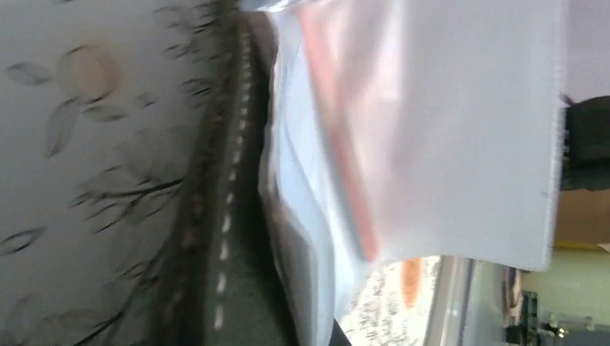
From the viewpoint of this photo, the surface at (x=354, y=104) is 11 cm away.
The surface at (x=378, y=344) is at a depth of 19 cm.
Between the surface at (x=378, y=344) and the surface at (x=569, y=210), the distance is 86 cm.
